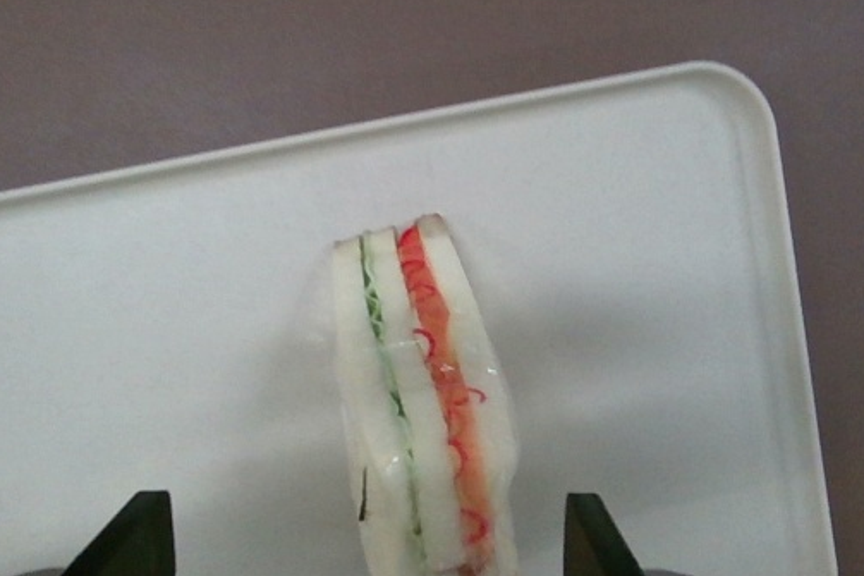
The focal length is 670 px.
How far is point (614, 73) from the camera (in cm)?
28.5
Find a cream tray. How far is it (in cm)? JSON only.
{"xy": [127, 315], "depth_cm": 26.9}
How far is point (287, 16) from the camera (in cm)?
26.9
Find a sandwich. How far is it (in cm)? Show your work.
Position in the image: (423, 427)
Opposite edges: (346, 442), (514, 421)
Size in pixels = √((514 − 346)² + (442 − 421)²) = 169 px
Physical size ≈ 5.8 cm
Depth = focal length × physical size / size in pixels = 670 × 5.8 / 169 = 23.0 cm
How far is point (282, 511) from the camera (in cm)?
28.2
